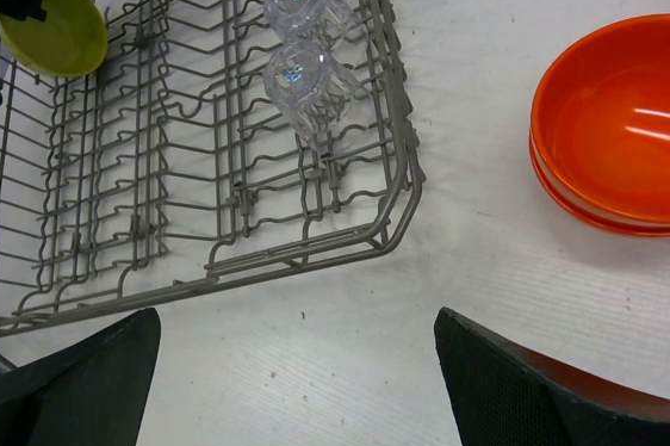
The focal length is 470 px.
In terms of distance from the viewer, the dish rack at (147, 181) is, compared with the orange bowl at (600, 135), farther.
The orange bowl at (600, 135) is placed, relative to the dish rack at (147, 181), to the right in this shot.
